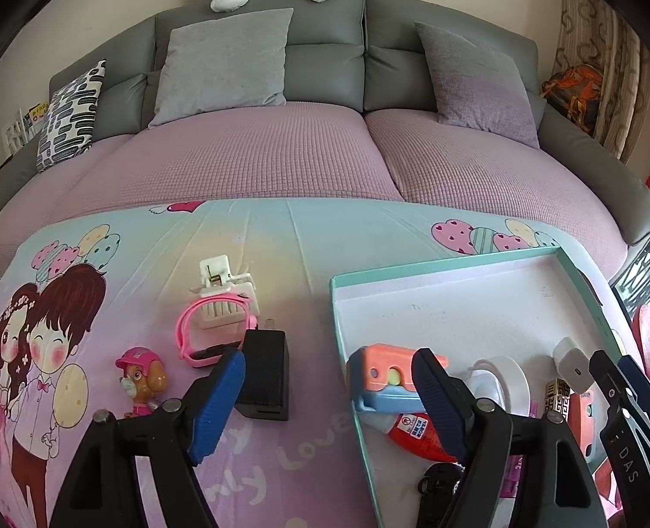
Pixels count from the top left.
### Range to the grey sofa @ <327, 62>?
65.2cm

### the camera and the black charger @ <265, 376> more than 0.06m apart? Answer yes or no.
Yes

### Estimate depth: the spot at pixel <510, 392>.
11.4cm

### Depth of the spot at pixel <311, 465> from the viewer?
13.2cm

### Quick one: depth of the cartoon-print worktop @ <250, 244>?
25.5cm

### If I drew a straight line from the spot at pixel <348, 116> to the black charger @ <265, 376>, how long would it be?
66.3cm

